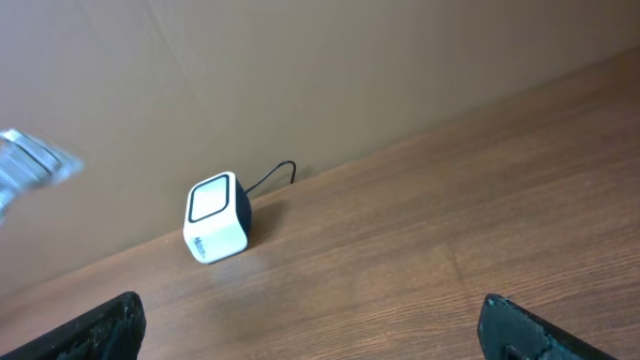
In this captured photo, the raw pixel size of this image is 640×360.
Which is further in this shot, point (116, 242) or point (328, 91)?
point (116, 242)

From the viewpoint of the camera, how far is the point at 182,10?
0.539 meters

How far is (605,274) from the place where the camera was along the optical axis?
10.29 inches

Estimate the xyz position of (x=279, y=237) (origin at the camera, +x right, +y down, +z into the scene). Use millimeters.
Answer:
(-59, 83, 504)

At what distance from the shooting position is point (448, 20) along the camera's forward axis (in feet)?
1.809

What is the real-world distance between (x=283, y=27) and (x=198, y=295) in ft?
1.384

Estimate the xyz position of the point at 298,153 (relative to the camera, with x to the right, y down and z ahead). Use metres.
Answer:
(-0.040, -0.049, 0.650)

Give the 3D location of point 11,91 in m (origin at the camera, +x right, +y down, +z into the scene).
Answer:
(-0.534, -0.153, 0.585)

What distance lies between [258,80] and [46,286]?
25.49 inches

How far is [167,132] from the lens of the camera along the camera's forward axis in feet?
2.054

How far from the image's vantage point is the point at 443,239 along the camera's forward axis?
0.363 meters

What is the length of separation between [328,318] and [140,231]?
21.33 inches

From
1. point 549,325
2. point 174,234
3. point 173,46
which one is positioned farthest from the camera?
point 174,234

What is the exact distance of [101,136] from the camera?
24.61 inches

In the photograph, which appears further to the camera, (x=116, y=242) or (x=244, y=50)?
(x=116, y=242)

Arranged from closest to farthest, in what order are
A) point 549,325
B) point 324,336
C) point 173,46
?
point 549,325 → point 324,336 → point 173,46

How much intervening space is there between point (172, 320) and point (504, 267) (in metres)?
0.387

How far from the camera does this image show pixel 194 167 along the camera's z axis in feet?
2.157

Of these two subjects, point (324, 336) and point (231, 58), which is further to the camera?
point (231, 58)

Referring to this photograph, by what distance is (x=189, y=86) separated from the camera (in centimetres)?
59.1

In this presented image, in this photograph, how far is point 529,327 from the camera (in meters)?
0.074

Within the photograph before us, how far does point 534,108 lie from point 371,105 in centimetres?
24.7

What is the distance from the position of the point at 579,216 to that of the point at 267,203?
1.477 feet
